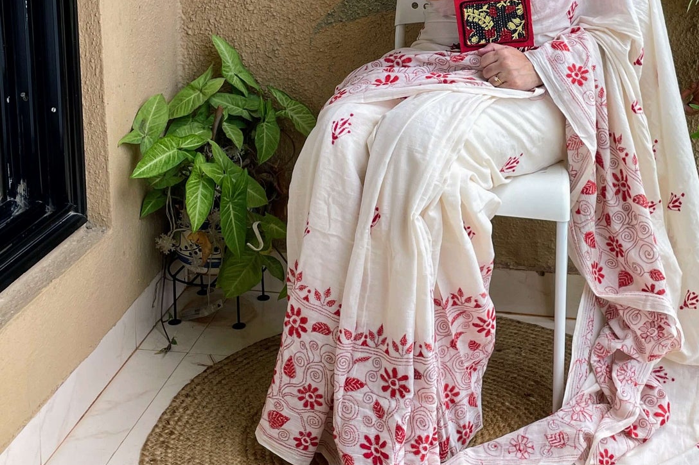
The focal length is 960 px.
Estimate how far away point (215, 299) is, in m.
2.549
